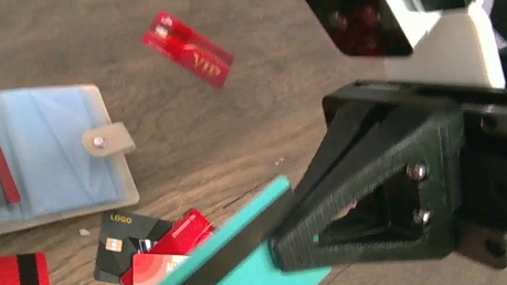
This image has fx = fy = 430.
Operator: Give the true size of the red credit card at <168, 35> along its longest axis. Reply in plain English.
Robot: I'd put the red credit card at <168, 35> at 0.085 m.
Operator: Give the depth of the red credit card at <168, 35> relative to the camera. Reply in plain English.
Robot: Close to 0.412 m.
